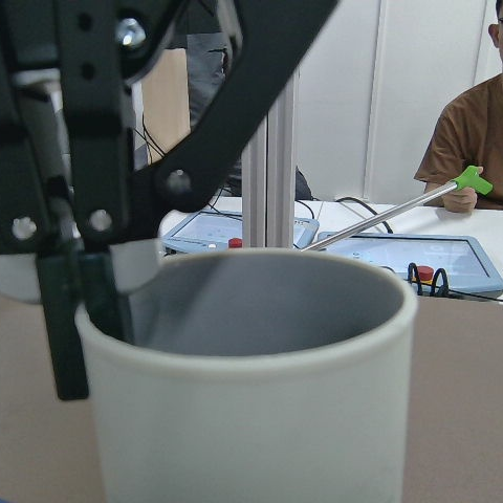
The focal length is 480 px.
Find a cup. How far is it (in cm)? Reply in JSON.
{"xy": [259, 388], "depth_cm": 9.3}
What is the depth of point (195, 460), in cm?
10.0
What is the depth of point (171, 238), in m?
1.024
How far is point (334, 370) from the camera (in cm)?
9.5
